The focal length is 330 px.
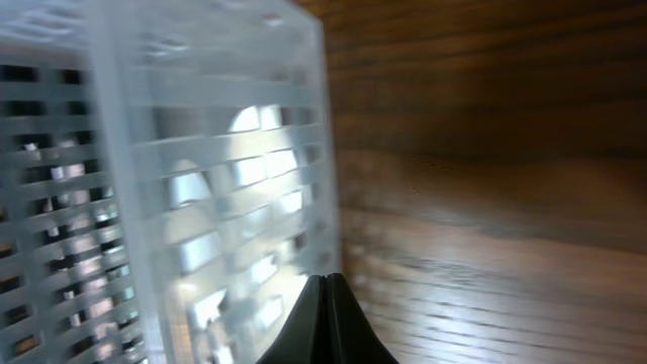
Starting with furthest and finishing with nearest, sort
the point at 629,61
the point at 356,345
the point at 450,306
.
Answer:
the point at 450,306 > the point at 629,61 > the point at 356,345

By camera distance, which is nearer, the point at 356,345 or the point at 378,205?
the point at 356,345

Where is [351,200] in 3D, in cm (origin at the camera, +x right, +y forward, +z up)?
(1.2, 13.3, -0.8)

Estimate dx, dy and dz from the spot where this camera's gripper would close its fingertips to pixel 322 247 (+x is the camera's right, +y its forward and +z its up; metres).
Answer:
(0.001, 0.046, 0.006)

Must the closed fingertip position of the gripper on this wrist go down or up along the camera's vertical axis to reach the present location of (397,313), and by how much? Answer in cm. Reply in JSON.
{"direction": "down", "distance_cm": 2.0}

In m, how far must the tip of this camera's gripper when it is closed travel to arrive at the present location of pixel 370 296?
0.050

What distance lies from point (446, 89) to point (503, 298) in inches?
2.97

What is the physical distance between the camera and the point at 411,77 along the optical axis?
0.371 ft

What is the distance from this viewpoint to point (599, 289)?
10.1 centimetres

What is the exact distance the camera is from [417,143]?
0.117 meters

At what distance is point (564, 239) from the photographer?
4.03 inches

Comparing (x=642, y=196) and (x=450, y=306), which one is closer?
(x=642, y=196)

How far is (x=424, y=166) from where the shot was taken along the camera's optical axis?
0.117m

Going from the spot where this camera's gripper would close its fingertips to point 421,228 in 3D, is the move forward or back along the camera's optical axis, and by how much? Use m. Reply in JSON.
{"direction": "forward", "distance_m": 0.028}

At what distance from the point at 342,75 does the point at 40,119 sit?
0.408 feet

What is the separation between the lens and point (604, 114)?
9.2 cm

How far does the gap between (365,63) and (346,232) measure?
67 millimetres

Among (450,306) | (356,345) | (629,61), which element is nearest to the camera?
(356,345)

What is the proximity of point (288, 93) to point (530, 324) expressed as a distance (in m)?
0.121

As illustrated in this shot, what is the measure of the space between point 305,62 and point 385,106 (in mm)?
36

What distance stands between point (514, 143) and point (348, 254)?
0.246 ft

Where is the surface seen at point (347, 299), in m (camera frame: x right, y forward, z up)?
(0.006, 0.075, -0.027)

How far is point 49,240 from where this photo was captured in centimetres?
13.6

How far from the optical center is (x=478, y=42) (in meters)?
0.102

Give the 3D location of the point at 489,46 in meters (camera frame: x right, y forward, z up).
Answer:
(0.053, 0.101, 0.042)

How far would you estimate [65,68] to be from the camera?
0.140 m
